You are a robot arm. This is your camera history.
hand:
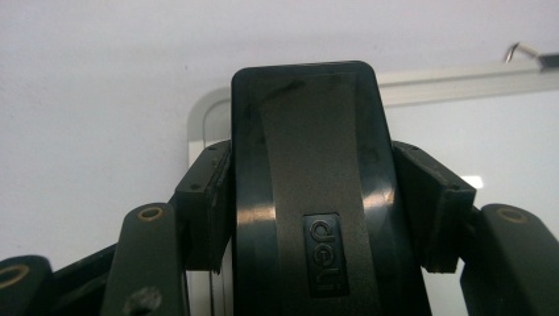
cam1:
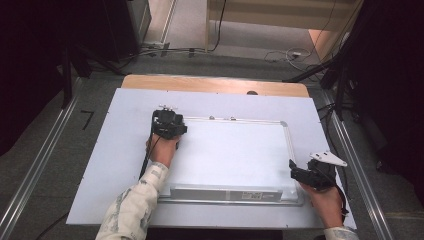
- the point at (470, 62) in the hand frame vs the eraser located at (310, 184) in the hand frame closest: The eraser located at (310, 184) in the hand frame
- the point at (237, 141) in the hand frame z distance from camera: 8 centimeters
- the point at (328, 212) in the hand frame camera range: 7 centimeters
